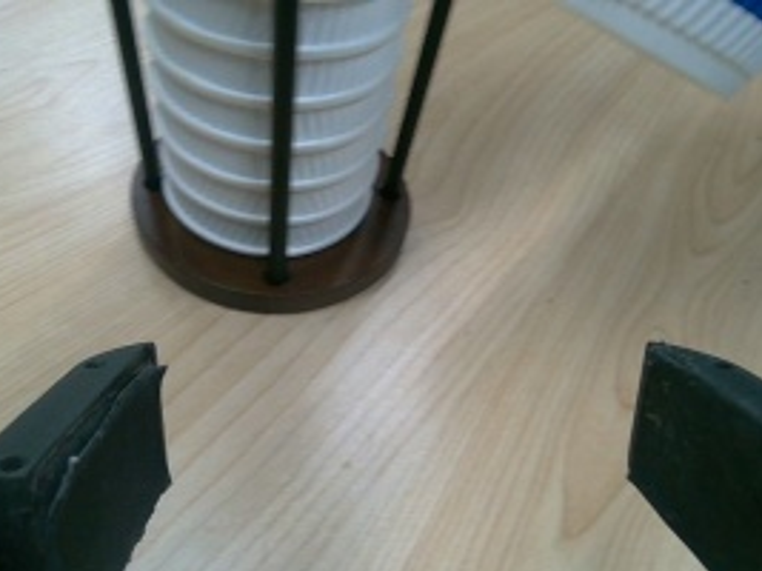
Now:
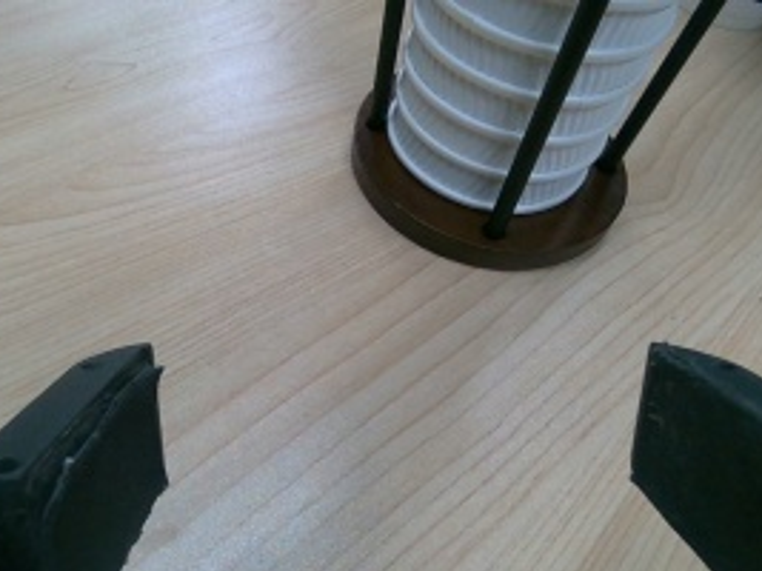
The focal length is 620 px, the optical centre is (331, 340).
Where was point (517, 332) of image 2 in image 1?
[312, 375]
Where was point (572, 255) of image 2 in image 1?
[363, 286]
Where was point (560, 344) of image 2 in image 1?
[356, 379]
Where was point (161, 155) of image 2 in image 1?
out of view
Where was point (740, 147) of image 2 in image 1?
[525, 153]
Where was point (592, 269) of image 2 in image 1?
[385, 297]
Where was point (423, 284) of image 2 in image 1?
[212, 341]
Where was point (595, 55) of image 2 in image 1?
[316, 102]
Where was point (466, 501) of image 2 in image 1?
[263, 564]
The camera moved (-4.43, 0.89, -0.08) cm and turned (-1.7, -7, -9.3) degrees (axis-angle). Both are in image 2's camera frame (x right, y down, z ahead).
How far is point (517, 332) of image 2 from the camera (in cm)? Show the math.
In image 1: (312, 375)
Lens distortion: small
With the camera's turn undone = (312, 375) rotated by (1.7, 7, 9.3) degrees = (384, 359)
Disparity in x = 384 - 517 = -133 px
Pixels from centre = 384 - 331 = 53 px
Depth = (focal length * move right - pixels from centre * move ahead) / disparity = (620 * (-4.43) - 53 * (-0.08)) / (-133) = (-2746.6 - (-4.24)) / (-133) = -2742.36 / (-133) = 20.6 cm
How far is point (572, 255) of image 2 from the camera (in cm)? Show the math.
In image 1: (363, 286)
Lens distortion: small
With the camera's turn undone = (363, 286) rotated by (1.7, 7, 9.3) degrees = (450, 279)
Disparity in x = 450 - 572 = -122 px
Pixels from centre = 450 - 331 = 119 px
Depth = (focal length * move right - pixels from centre * move ahead) / disparity = (620 * (-4.43) - 119 * (-0.08)) / (-122) = (-2746.6 - (-9.52)) / (-122) = -2737.08 / (-122) = 22.4 cm
